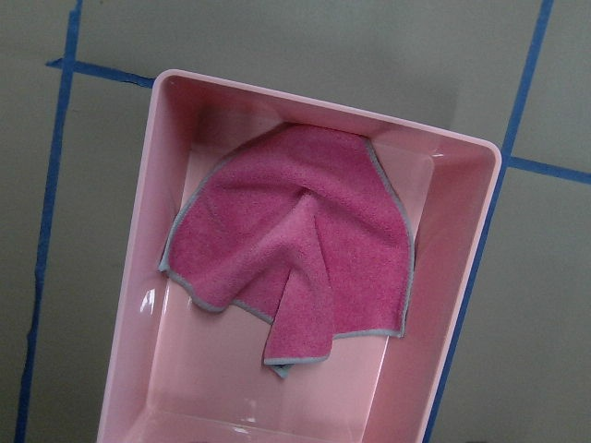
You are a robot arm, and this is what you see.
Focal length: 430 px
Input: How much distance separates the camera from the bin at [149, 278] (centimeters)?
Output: 35.1
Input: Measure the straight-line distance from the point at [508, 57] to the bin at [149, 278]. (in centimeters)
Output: 37.4
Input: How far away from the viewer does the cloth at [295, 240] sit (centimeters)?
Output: 37.0
